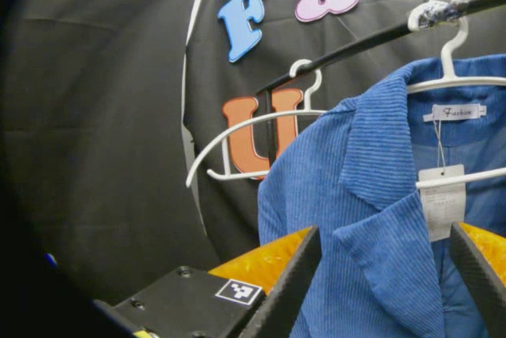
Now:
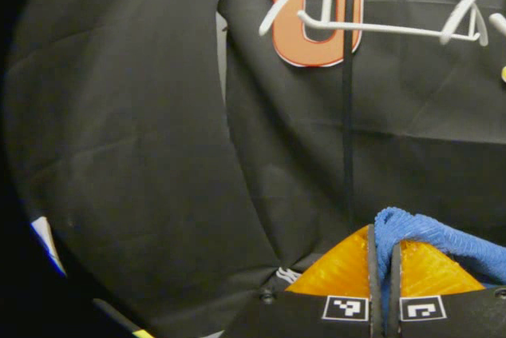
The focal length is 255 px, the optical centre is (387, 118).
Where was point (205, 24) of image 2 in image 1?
[174, 137]
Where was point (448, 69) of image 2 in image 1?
hidden
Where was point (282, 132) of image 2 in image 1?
[248, 231]
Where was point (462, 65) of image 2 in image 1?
hidden
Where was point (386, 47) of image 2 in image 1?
hidden
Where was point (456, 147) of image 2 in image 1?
hidden
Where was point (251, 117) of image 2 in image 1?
[221, 217]
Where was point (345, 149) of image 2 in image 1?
hidden
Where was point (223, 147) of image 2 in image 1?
[201, 241]
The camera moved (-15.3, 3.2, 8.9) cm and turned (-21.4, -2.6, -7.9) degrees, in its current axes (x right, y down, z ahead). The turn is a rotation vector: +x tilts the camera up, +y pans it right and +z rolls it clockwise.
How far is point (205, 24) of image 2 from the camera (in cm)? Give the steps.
Match in image 1: (174, 137)
Lens distortion: too large to triangulate
Depth ≈ 52.1 cm
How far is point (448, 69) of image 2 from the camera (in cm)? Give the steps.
Match in image 1: hidden, so can't triangulate
Depth ≈ 55.9 cm
